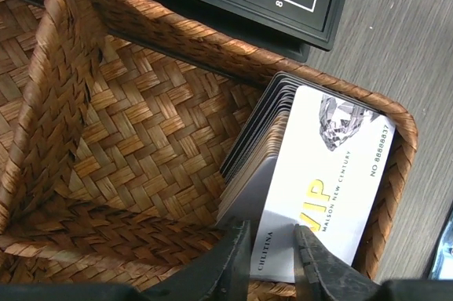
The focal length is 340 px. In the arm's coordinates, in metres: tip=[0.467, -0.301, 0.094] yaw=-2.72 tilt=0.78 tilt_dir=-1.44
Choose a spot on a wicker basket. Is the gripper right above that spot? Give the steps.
Wicker basket: pixel (131, 118)
Going straight down, the gripper lands at: (269, 227)
Offset right in the picture ≈ -0.061 m
Offset up in the picture ≈ 0.050 m
Picture right, in the arm's axes = (cos(yaw), sin(yaw)) = (cos(-2.72), sin(-2.72)) = (-0.912, -0.409)
Picture up, in the arm's axes = (-sin(yaw), cos(yaw)) = (0.409, -0.912)
Move = offset right * picture right + offset up * picture up = -0.061 * (-0.912, -0.409) + 0.050 * (0.409, -0.912) = (0.076, -0.021) m
Target = tip + move = (0.467, -0.301) + (0.076, -0.021) = (0.543, -0.322) m
Distance to move = sqrt(0.076^2 + (-0.021)^2) = 0.079 m
Lined up (within 0.02 m)? 0.079 >= 0.02, so no
